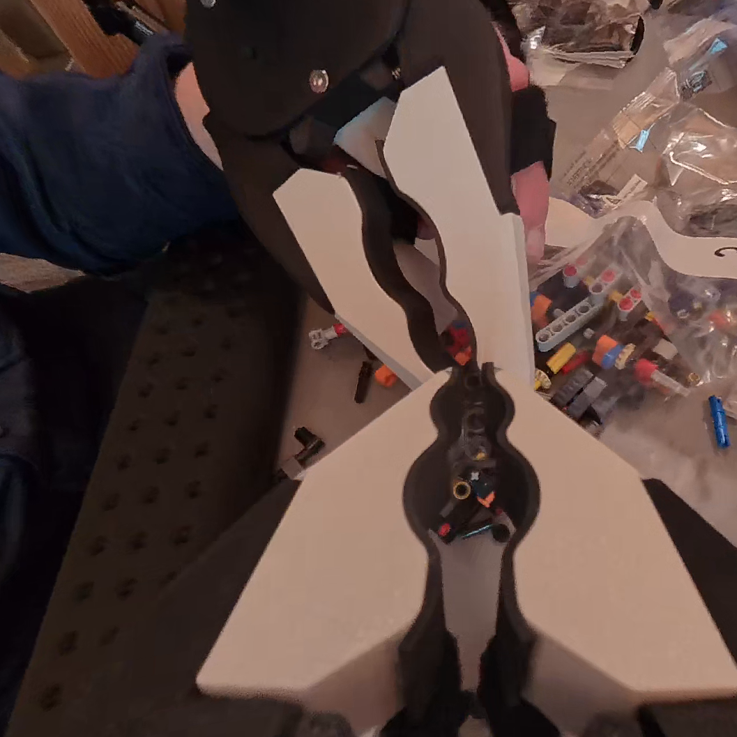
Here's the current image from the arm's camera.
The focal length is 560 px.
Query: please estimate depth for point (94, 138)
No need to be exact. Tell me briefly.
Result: From the viewpoint of this photo, point (94, 138) is 0.37 m away.
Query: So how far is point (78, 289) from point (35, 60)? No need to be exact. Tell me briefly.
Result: Point (78, 289) and point (35, 60) sit about 2.46 m from each other.
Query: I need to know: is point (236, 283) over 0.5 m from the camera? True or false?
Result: False
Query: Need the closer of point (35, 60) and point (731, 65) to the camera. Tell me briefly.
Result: Out of point (35, 60) and point (731, 65), closest to the camera is point (731, 65).
